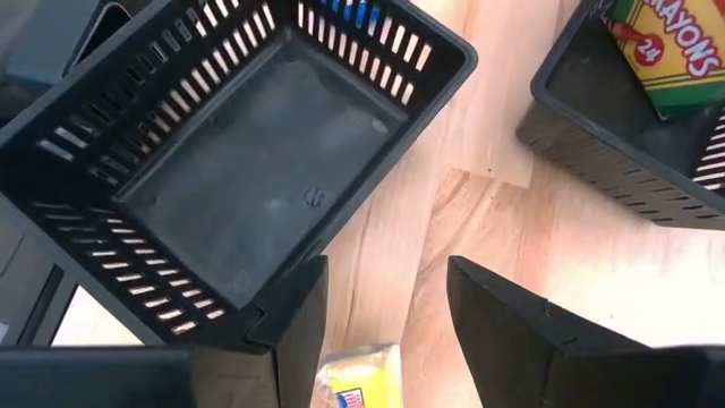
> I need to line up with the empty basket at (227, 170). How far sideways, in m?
0.076 meters to the left
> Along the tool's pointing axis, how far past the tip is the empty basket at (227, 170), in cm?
8.0 centimeters
